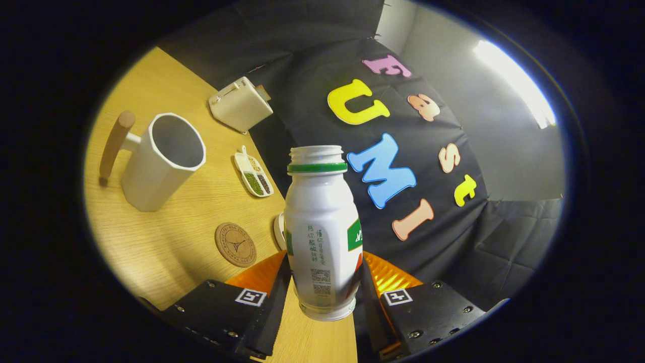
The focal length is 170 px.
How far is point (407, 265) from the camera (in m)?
0.804
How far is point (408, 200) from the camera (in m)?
0.778
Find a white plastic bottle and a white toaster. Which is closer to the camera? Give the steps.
White plastic bottle: at (323, 236), depth ≈ 8.7 cm
White toaster: at (240, 104), depth ≈ 43.1 cm
Comparison: 8.7 < 43.1
Closer: white plastic bottle
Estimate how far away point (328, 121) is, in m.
0.760
